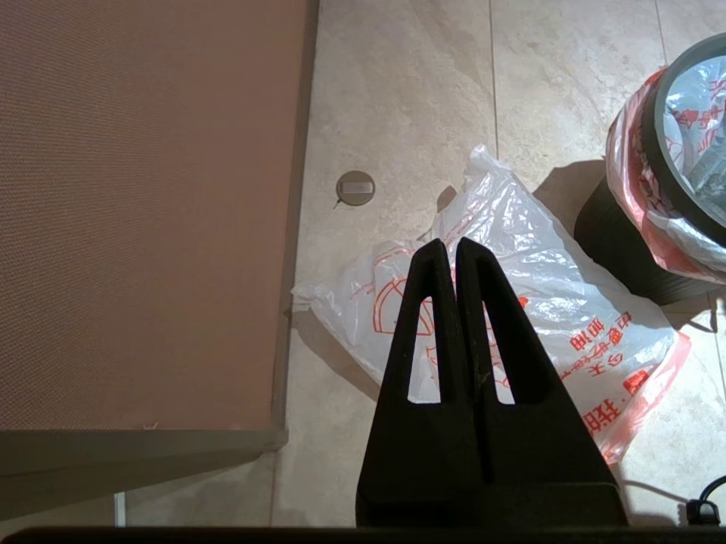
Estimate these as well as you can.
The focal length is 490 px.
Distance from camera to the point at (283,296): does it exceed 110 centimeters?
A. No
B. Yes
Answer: A.
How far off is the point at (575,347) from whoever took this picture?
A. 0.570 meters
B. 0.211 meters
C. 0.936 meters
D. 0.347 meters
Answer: A.
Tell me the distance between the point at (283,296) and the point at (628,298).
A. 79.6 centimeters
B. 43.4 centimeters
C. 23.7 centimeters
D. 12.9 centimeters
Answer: B.
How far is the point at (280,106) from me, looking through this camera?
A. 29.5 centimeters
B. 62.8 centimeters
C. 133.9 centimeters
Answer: B.
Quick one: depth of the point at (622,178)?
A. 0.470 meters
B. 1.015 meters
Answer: A.
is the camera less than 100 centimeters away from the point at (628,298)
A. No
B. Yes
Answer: B.
